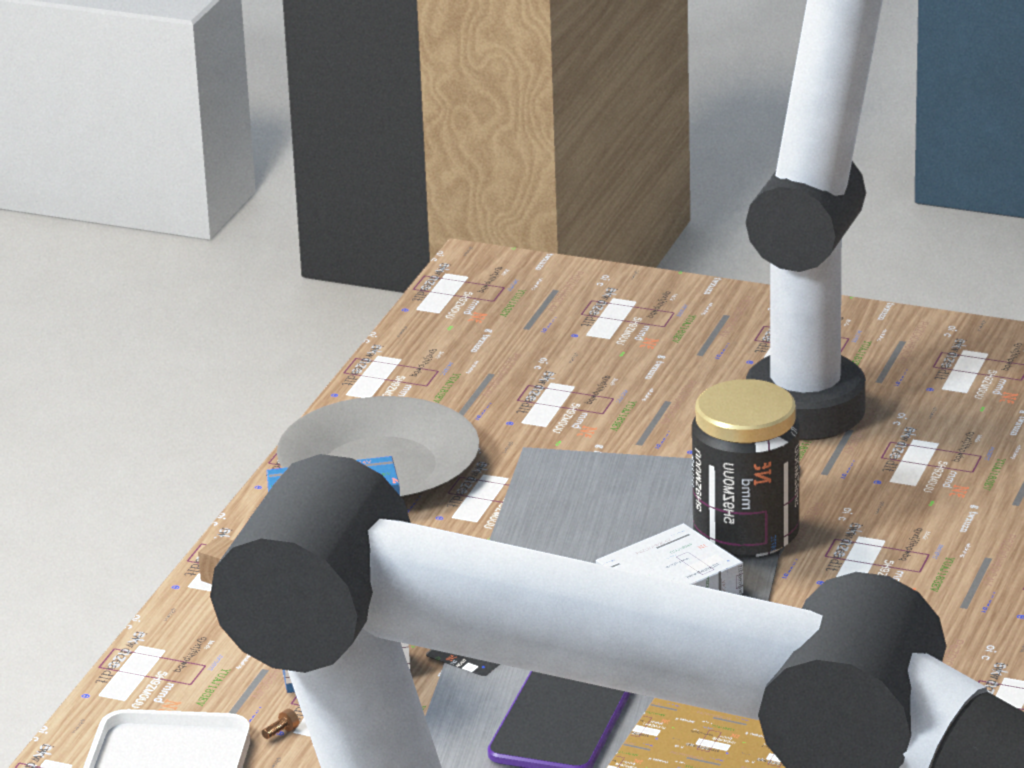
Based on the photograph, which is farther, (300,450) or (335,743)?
(300,450)

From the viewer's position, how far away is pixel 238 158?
16.059ft

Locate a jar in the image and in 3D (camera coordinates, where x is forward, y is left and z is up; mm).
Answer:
(746,467), at (2899, -174, -62)

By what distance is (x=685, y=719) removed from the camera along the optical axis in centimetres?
273.1

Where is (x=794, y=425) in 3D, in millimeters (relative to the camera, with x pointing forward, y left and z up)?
(2918, -211, -31)

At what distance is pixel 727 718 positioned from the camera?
2731 millimetres

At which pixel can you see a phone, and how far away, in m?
(556, 723), 2.746 m

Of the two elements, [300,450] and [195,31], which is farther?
[195,31]

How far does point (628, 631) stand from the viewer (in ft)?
7.224

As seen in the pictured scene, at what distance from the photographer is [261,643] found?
2.205 m

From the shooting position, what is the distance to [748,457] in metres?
2.894

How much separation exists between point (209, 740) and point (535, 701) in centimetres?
23.2

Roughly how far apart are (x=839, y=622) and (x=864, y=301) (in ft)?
3.630

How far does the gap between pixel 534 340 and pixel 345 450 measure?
0.771ft

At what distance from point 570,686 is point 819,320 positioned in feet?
1.425

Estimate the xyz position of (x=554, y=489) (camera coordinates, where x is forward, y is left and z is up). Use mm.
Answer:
(3040, -33, -82)

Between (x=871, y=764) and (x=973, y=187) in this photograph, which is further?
(x=973, y=187)

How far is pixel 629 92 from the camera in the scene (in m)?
4.542

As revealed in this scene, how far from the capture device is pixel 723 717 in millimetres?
2732
